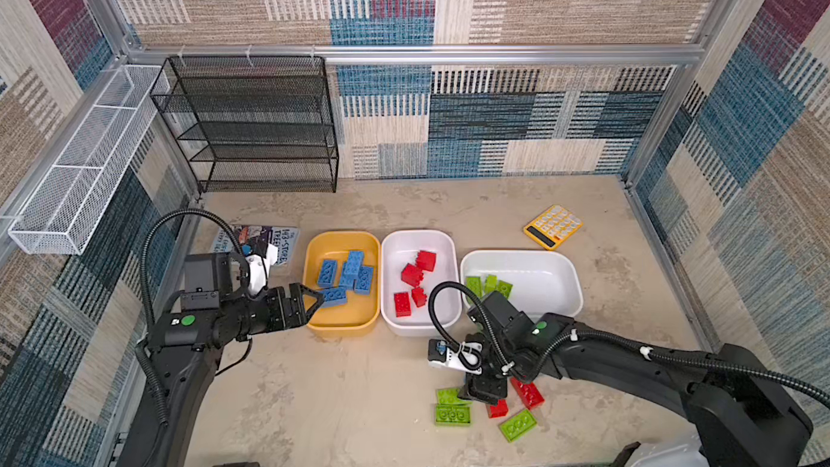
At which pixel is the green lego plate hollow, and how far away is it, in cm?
(445, 416), 83.1 cm
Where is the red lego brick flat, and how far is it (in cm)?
(405, 302), 97.5 cm
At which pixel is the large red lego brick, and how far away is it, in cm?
(413, 275), 101.7 cm
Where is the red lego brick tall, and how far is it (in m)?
(426, 260), 1.039 m
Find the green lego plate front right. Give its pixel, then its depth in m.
(519, 424), 0.829 m
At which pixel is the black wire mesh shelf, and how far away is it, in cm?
(244, 124), 112.0 cm
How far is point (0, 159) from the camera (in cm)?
65.8
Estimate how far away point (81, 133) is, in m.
0.790
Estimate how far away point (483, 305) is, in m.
0.684
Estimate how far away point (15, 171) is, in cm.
68.4
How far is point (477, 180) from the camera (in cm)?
127.6
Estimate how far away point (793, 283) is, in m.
0.772
